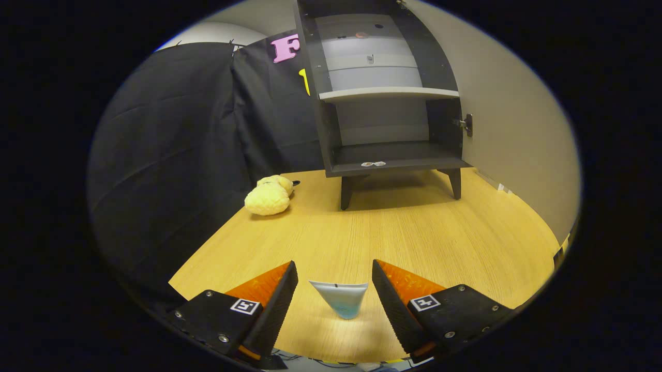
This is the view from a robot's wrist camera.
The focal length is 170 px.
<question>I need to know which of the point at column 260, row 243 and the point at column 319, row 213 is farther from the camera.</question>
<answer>The point at column 319, row 213.</answer>
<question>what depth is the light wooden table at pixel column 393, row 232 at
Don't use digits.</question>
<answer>Twelve inches.</answer>
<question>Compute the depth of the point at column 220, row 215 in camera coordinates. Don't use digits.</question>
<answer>Thirty inches.</answer>
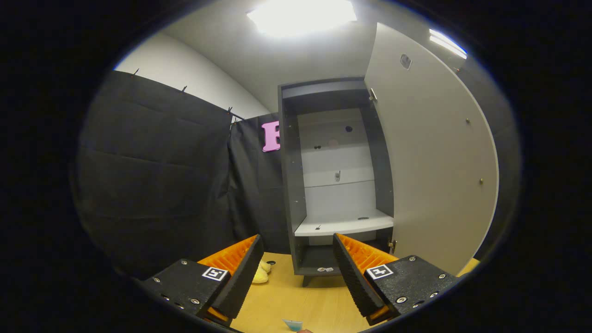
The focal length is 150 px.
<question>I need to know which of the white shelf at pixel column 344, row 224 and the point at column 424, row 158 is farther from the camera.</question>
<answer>The white shelf at pixel column 344, row 224.</answer>
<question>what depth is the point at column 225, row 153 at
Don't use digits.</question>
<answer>Forty-six inches.</answer>
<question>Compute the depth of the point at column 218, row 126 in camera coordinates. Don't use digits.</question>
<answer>Forty-six inches.</answer>
